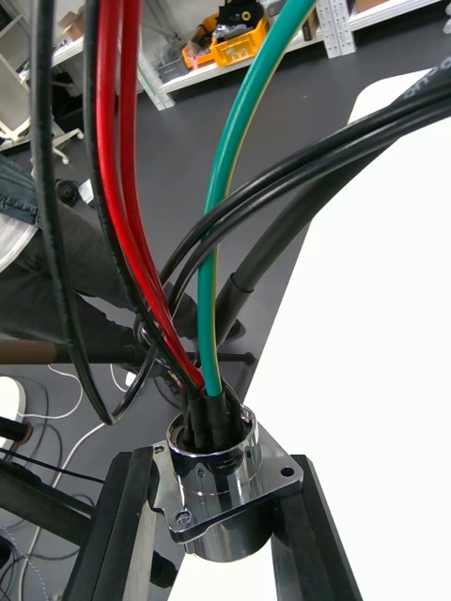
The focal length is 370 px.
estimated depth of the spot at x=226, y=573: 16 inches
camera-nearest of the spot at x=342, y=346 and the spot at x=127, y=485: The spot at x=127, y=485
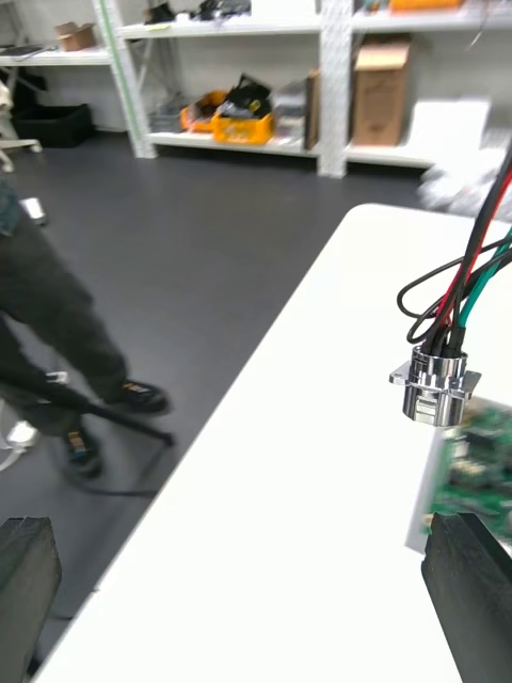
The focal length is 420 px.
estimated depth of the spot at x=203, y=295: 78 inches
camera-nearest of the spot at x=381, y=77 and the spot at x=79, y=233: The spot at x=381, y=77
